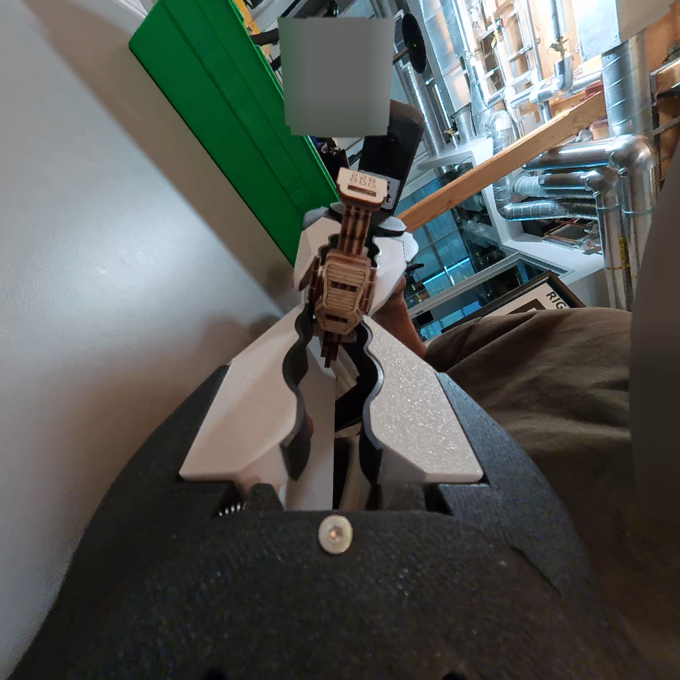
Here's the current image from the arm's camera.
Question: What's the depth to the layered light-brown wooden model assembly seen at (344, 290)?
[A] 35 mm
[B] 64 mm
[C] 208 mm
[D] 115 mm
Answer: D

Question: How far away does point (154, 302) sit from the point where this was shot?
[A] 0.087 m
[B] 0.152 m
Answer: B

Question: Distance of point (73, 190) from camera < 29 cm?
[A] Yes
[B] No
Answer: A

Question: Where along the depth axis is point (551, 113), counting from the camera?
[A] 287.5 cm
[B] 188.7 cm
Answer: A

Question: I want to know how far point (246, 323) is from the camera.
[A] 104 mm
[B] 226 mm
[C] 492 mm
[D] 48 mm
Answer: B

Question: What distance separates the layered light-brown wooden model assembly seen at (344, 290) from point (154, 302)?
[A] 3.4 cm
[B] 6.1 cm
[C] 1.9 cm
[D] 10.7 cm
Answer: D

